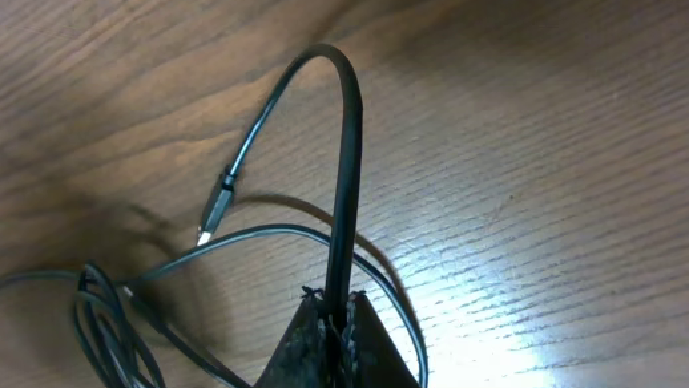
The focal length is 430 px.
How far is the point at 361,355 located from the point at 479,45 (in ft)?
0.502

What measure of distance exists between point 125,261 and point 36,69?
0.401 ft

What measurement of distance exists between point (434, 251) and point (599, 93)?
95 millimetres

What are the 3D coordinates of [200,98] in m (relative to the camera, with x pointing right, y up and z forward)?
(-0.074, 0.049, 0.217)

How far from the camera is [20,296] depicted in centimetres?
27.1

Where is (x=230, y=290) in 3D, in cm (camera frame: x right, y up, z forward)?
(-6.2, -5.2, 23.3)

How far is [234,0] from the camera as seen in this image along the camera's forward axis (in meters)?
0.203

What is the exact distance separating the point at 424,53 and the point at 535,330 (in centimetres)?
13.3

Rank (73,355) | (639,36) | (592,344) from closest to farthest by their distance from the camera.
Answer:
(639,36)
(592,344)
(73,355)

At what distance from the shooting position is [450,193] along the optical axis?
0.197 m

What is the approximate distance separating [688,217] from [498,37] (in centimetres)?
10.4

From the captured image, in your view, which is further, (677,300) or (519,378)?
(519,378)

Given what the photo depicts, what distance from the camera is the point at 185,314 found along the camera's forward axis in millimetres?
243

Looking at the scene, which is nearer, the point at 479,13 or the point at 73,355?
the point at 479,13

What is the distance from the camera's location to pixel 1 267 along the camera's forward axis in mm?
271

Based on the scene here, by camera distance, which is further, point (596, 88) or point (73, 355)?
point (73, 355)

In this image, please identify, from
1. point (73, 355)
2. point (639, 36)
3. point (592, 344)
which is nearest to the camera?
point (639, 36)

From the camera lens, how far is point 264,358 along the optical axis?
0.774 feet

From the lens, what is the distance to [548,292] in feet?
0.639

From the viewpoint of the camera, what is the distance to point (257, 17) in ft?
0.663

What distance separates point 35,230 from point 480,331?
0.865ft

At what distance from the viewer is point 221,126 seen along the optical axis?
0.217 m

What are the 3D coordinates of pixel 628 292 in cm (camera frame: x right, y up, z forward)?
(11.9, -4.2, 18.7)
